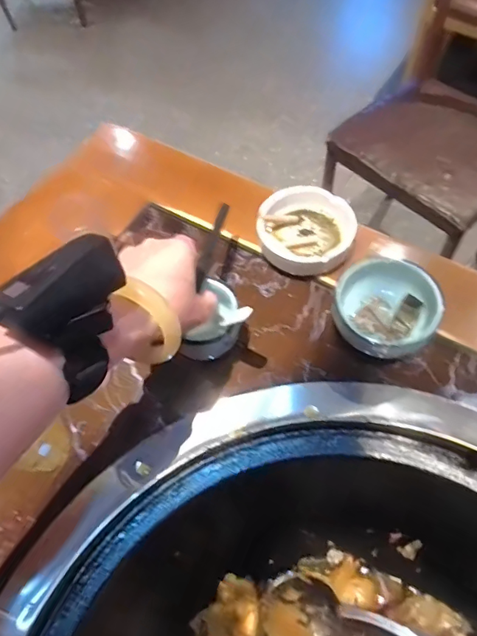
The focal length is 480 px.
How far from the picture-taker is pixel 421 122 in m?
1.086

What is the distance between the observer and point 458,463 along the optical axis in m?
0.421

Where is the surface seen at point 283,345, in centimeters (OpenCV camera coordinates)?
(4.6, 2.8, 47.9)

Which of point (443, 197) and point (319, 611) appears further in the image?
point (443, 197)

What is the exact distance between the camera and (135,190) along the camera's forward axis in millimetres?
614

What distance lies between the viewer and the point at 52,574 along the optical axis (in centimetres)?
38.1

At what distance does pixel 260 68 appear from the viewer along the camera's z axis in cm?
254.7

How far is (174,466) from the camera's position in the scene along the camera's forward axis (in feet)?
1.378

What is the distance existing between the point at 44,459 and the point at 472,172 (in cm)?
99.2

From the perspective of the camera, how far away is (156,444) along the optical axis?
0.427m

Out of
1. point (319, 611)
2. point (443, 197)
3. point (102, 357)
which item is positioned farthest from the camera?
point (443, 197)

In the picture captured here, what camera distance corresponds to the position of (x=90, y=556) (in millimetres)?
394

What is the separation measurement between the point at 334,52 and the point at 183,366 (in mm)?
2579

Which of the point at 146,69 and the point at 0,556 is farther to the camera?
the point at 146,69

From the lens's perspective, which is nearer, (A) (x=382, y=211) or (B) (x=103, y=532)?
(B) (x=103, y=532)

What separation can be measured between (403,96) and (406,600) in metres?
1.076

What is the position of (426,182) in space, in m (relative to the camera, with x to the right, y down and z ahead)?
(0.404, -0.291, 1.025)

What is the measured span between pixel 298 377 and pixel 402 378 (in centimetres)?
9.8

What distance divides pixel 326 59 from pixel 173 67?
2.624 feet

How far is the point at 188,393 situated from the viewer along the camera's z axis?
46.2 cm

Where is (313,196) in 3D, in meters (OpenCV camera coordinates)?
(0.084, -0.136, 0.534)

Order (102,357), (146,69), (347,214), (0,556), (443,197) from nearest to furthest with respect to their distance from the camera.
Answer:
(102,357)
(0,556)
(347,214)
(443,197)
(146,69)

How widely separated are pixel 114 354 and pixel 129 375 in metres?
0.184
